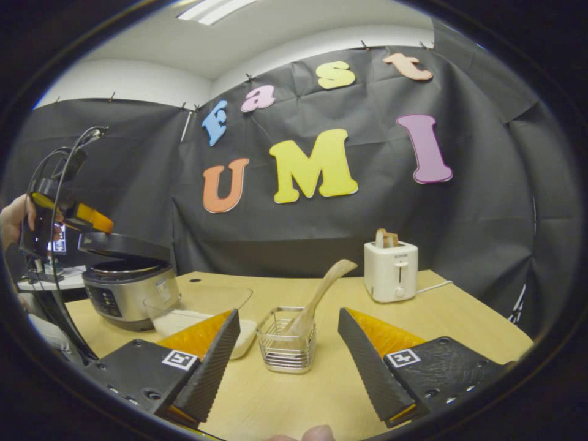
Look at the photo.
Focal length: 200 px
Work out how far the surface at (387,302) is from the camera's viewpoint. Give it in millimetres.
462
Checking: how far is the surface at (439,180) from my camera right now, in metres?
0.547
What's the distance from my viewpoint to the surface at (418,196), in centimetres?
60.0
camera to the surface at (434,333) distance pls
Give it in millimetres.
257
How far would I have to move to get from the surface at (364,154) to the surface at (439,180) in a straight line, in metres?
0.309
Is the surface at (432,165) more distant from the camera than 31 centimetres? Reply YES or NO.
YES
